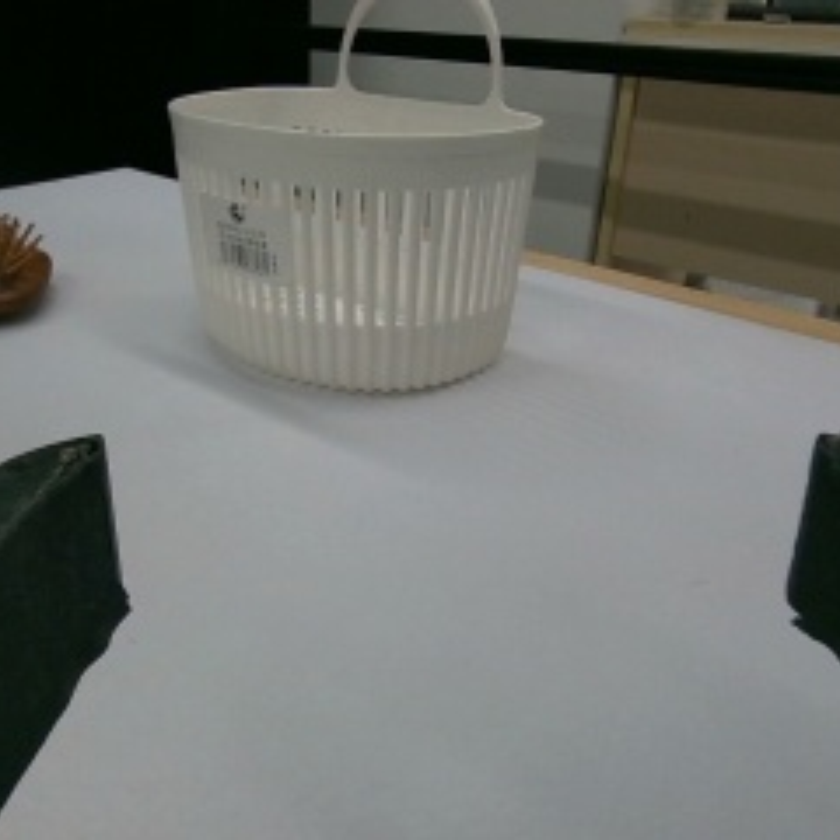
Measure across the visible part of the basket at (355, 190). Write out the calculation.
Actual size ≈ 13.9 cm
Opposite edges: (189, 224), (532, 174)
Size in the image = √((532 - 189)² + (224 - 174)²) = 347 px
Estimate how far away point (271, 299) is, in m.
0.297
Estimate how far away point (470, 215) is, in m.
0.282
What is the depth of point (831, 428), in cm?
29.6
